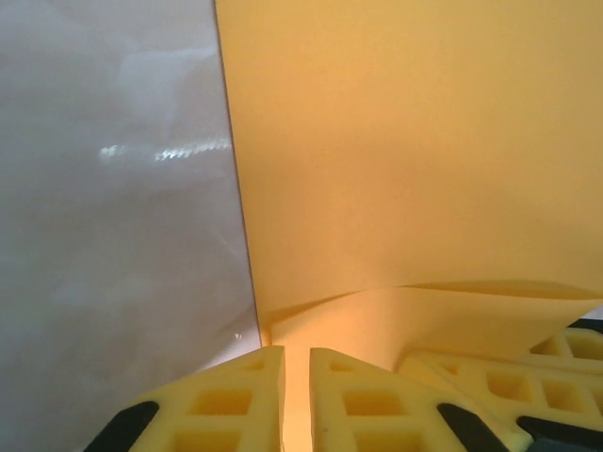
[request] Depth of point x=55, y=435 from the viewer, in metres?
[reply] about 0.080 m
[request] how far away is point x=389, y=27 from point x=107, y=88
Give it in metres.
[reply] about 0.071 m
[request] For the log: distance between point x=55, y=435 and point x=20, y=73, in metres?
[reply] about 0.074 m
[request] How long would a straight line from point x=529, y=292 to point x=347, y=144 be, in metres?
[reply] about 0.070 m
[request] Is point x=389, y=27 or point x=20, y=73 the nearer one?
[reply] point x=20, y=73
